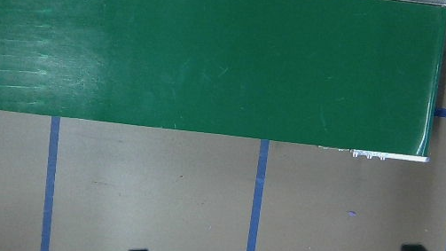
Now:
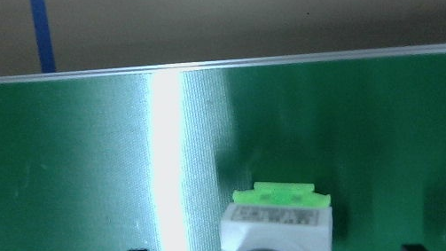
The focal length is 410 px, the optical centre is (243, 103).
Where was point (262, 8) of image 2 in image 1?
out of view
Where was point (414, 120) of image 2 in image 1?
[243, 11]
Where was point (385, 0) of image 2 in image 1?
out of view
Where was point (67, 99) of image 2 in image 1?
out of view
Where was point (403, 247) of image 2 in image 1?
on the gripper
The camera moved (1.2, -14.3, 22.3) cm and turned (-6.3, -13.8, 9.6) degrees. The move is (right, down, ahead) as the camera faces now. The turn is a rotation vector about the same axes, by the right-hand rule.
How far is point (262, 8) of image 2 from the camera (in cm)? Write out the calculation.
Same point in image 1: out of view, so can't triangulate
Depth by eye ≈ 21.7 cm
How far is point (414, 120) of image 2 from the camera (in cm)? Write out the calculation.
Same point in image 1: (243, 11)
Lens distortion: small
With the camera's turn undone = (243, 11) rotated by (6.3, 13.8, -9.6) degrees = (324, -48)
Parallax in y = -48 − 120 = -168 px
Pixels from centre = -48 − 103 = -151 px
Depth = (focal length × move down − pixels from centre × move ahead) ÷ parallax = (410 × (-14.3) − (-151) × 22.3) ÷ (-168) = (-5863 − (-3367.3)) ÷ (-168) = -2495.7 ÷ (-168) = 14.9 cm
